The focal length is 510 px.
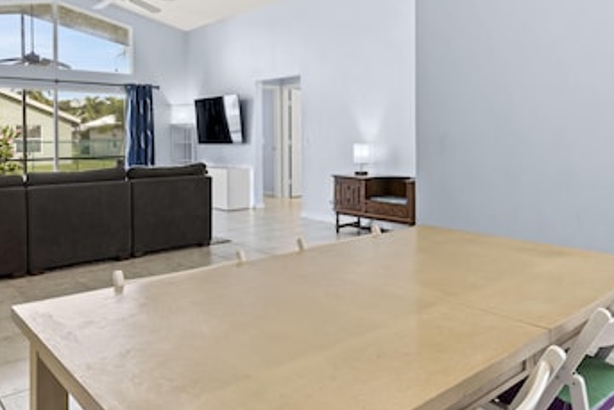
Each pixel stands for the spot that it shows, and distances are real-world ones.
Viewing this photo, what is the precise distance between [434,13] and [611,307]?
7.84 ft

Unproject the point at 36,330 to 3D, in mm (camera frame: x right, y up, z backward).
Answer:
(-578, -261, -1209)

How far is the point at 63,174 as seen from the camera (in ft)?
15.2

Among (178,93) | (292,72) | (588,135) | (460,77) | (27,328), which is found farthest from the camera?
(178,93)

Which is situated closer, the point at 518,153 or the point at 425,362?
the point at 425,362

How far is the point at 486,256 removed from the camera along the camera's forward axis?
1.71 m

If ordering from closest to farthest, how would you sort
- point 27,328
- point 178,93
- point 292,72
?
1. point 27,328
2. point 292,72
3. point 178,93

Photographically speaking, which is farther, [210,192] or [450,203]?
[210,192]

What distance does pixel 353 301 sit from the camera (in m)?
1.32

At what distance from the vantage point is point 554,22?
8.44 ft

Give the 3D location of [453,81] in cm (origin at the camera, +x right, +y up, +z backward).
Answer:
(95, 80, -314)

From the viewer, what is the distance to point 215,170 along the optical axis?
8.34 m

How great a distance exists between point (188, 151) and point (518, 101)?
332 inches

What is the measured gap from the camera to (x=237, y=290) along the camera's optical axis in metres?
1.44

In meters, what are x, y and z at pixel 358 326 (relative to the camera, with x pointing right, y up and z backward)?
(0.12, -0.26, -1.16)

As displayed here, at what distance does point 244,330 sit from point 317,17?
6610 millimetres

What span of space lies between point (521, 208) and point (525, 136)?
0.41 m

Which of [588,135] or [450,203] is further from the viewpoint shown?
[450,203]

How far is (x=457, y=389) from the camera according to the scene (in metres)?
0.90

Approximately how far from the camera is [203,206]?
5.43 metres

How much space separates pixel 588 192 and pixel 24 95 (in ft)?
30.1

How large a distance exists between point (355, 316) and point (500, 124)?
2115mm

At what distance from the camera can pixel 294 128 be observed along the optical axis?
9.09 metres
